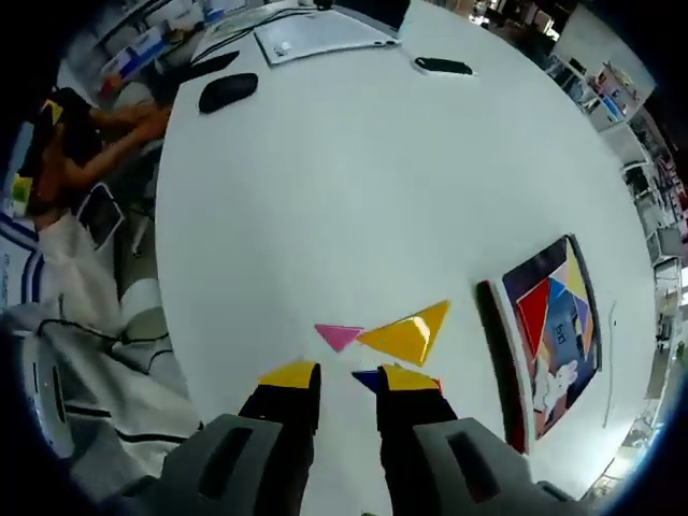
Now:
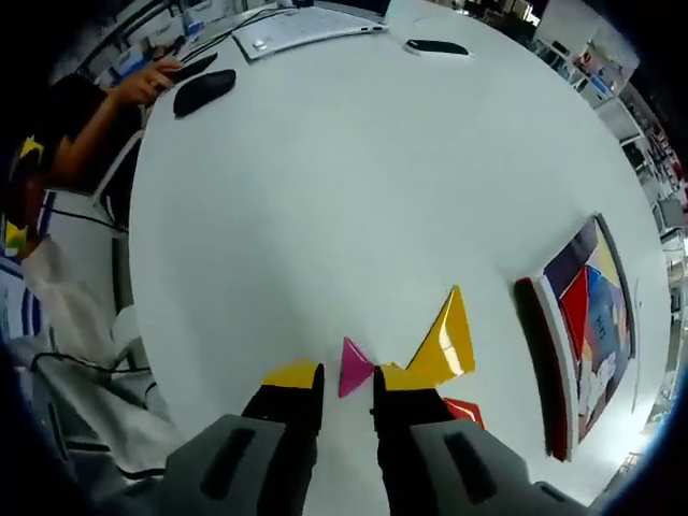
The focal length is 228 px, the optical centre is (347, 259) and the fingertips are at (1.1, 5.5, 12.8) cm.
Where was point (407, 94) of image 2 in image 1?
[409, 112]
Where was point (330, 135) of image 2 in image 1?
[338, 147]
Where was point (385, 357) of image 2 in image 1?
[358, 350]
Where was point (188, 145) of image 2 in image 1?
[212, 142]
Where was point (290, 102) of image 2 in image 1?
[306, 112]
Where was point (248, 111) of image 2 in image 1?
[266, 115]
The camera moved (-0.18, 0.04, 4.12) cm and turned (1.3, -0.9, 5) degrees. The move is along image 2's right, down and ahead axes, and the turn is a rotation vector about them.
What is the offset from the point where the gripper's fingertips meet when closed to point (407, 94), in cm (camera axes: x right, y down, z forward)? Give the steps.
In image 1: (409, 112)
Lens distortion: too large to triangulate
Depth by eye ~ 18.2 cm
Right of the camera ~ 6.2 cm
Down from the camera ~ -17.0 cm
Offset = (right, down, depth) - fingertips = (6.2, -17.0, 18.2) - (1.1, 5.5, 12.8) = (5.1, -22.5, 5.4) cm
Between the fingers? no
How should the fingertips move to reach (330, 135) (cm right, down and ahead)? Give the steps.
In image 1: (338, 147)
Lens distortion: too large to triangulate
Depth by eye ~ 16.7 cm
Right of the camera ~ -1.4 cm
Down from the camera ~ -10.2 cm
Offset = (right, down, depth) - fingertips = (-1.4, -10.2, 16.7) - (1.1, 5.5, 12.8) = (-2.5, -15.7, 3.9) cm
Between the fingers? no
